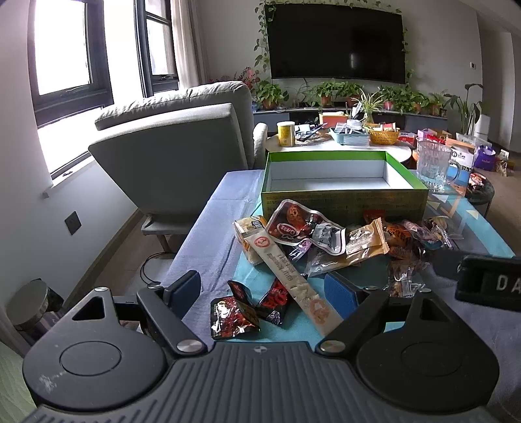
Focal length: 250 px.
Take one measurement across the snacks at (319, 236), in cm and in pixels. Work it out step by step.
Physical span ≈ 10.4 cm
Endpoints: (272, 216), (345, 248)
Apparent span = √((345 - 272)² + (248 - 216)²) = 80 px
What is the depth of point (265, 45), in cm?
213.3
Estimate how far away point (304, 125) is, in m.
1.26
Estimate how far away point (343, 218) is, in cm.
36.2
